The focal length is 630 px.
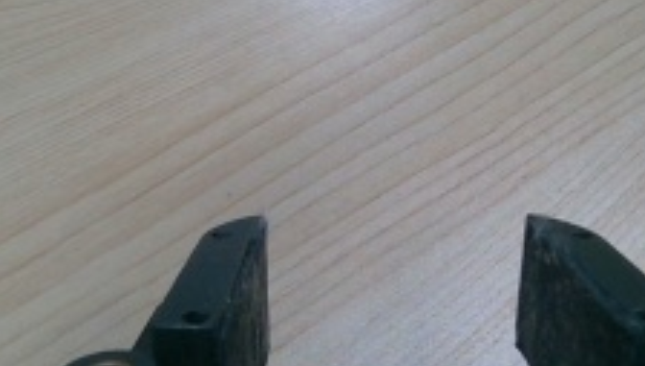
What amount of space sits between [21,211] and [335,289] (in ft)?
0.312

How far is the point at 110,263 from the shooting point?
0.170 meters

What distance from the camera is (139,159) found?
7.51 inches

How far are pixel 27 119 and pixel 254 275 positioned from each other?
5.60 inches

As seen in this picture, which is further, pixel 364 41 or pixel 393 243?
pixel 364 41

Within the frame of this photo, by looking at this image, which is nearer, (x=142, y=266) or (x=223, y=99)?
(x=142, y=266)

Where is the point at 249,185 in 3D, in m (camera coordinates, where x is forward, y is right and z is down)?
(0.182, -0.021, 0.001)

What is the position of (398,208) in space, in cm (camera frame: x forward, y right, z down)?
(17.5, 2.1, 0.7)

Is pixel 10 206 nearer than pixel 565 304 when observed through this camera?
No

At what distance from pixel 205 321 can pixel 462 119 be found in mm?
136

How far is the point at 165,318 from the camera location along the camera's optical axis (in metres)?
0.074

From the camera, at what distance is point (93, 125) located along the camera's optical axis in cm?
20.0

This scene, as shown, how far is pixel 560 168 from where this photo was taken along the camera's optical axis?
179 millimetres

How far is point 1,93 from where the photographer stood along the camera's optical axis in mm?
211

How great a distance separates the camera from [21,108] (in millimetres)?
207

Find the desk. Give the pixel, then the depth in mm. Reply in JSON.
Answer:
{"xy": [154, 59], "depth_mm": 216}

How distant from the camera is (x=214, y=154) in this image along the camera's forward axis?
0.625 ft

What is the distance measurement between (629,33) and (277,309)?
5.86 inches
